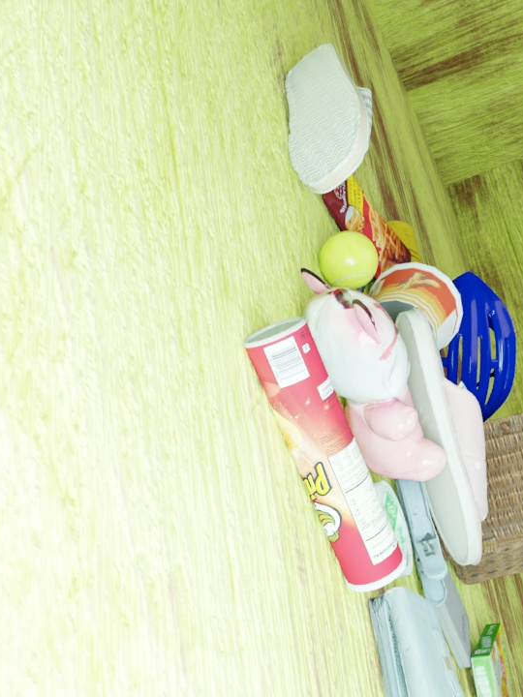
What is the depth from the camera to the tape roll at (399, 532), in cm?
87.1
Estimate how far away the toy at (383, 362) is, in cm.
84.3
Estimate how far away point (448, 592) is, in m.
0.99
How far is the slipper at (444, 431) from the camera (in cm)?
92.6
